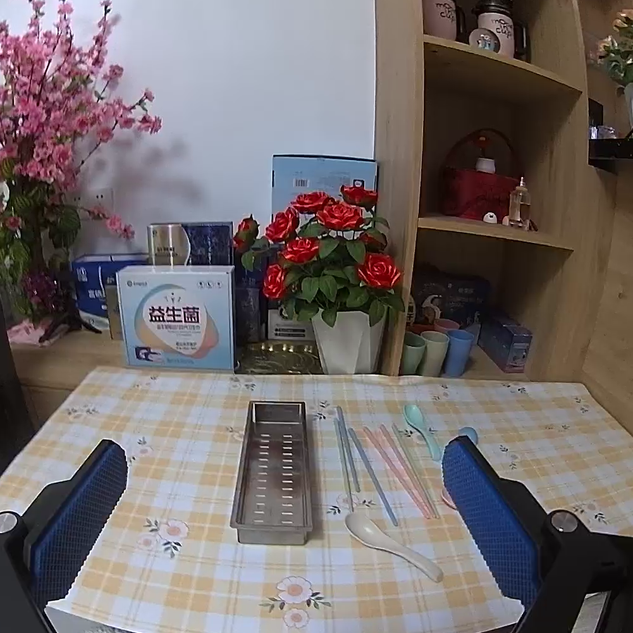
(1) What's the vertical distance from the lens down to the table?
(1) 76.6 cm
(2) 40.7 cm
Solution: 2
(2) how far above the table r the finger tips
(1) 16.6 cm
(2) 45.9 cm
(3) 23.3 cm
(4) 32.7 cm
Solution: 4
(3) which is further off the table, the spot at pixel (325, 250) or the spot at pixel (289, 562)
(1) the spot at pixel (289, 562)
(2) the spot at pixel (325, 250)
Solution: 2
